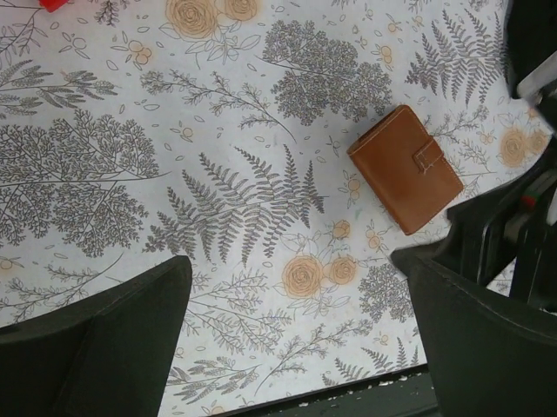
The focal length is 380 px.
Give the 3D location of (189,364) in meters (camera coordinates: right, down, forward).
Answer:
(-0.074, 0.131, 0.317)

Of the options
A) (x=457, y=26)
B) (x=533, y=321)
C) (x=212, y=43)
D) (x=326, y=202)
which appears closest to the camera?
(x=533, y=321)

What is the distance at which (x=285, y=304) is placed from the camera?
339 mm

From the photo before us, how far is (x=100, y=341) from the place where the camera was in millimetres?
85

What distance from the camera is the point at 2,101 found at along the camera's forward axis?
0.267 meters

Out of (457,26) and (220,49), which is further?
(457,26)

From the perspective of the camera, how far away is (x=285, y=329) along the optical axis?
0.341 m

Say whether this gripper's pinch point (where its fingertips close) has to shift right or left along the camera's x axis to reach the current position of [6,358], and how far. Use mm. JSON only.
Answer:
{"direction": "left", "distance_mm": 50}

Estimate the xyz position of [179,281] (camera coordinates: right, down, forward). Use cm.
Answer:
(-3.5, 2.6, 13.5)

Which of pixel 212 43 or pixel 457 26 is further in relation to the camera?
pixel 457 26

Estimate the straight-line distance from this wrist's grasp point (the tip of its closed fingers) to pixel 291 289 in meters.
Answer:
0.199

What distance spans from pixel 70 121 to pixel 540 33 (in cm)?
47.0

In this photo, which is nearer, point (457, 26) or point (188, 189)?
point (188, 189)

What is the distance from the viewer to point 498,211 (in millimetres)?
169

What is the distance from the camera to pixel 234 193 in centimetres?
31.8

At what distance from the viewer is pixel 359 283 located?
0.361m

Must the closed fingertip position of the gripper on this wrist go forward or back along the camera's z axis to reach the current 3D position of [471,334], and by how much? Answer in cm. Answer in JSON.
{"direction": "back", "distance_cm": 5.9}

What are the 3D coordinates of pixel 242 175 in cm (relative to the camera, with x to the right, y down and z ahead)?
(-3.0, -2.8, 31.9)

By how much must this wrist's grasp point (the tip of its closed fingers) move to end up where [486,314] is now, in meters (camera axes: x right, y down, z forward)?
(0.039, 0.004, -0.067)

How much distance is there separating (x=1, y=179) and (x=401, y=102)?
33.6cm

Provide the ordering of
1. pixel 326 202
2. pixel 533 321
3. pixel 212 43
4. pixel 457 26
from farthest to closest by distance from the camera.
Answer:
pixel 457 26, pixel 326 202, pixel 212 43, pixel 533 321

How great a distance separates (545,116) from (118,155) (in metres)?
0.272

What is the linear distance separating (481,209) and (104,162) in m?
0.257

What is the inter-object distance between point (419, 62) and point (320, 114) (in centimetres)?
12.4

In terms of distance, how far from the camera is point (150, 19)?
290mm

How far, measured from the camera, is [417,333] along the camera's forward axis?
0.386 m

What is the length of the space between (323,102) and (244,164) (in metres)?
0.092
